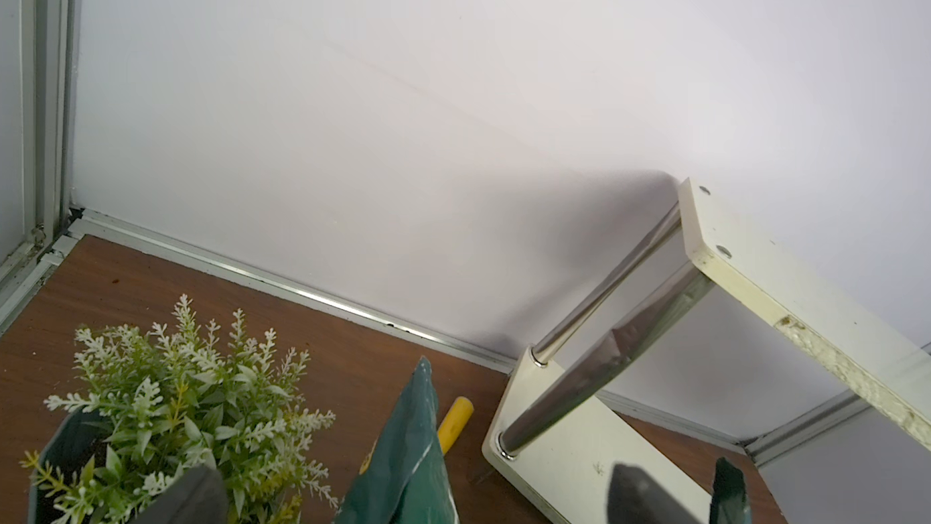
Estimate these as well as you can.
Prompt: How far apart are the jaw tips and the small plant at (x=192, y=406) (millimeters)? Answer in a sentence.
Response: The gap between the jaw tips and the small plant at (x=192, y=406) is about 193 millimeters.

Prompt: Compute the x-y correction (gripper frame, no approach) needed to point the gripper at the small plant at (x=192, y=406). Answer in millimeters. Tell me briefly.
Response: Go 116 millimeters to the left and 110 millimeters down.

